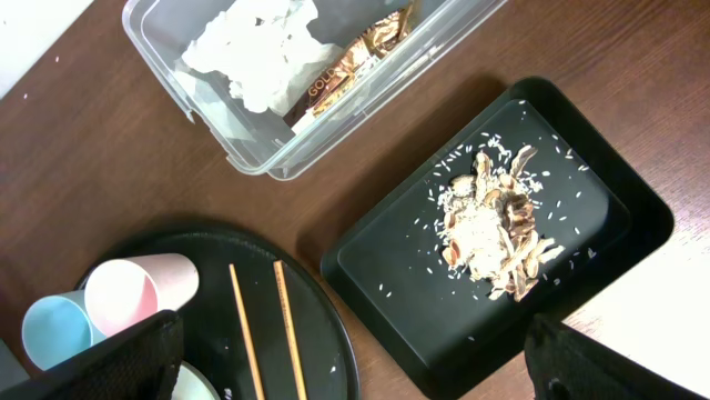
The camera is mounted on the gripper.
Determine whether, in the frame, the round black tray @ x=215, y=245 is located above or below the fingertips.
Above.
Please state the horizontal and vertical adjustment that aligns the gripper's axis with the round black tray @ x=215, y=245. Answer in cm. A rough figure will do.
Left by 15 cm, down by 14 cm.
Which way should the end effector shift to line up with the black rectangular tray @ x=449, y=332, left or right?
Right.
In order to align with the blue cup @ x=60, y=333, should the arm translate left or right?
Left.
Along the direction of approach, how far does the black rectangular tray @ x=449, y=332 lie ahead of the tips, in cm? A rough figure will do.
21 cm.
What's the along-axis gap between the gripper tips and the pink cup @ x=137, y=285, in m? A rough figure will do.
0.21 m.
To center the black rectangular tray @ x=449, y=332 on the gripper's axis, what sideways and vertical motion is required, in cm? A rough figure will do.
Right by 10 cm, down by 21 cm.
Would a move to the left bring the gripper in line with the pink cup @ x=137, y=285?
Yes.
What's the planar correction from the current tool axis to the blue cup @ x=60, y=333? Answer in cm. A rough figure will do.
Left by 30 cm, down by 21 cm.
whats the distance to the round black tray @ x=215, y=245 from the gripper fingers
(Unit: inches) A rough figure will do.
13 in.
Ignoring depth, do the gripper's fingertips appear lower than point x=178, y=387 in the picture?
No.
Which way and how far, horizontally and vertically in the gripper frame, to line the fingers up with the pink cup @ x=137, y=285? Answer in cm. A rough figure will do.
Left by 21 cm, down by 15 cm.
